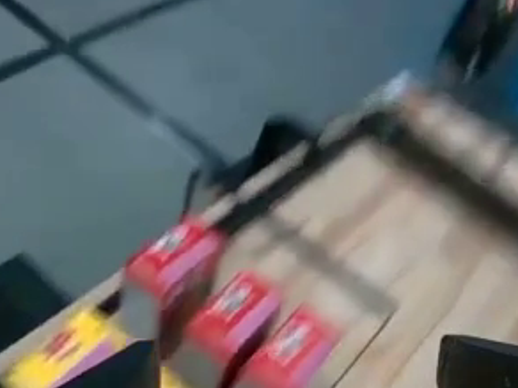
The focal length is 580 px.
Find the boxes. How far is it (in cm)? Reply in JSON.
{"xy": [240, 325], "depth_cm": 40.8}
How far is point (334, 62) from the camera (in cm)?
239.7
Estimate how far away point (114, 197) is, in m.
1.738
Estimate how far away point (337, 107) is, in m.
2.218
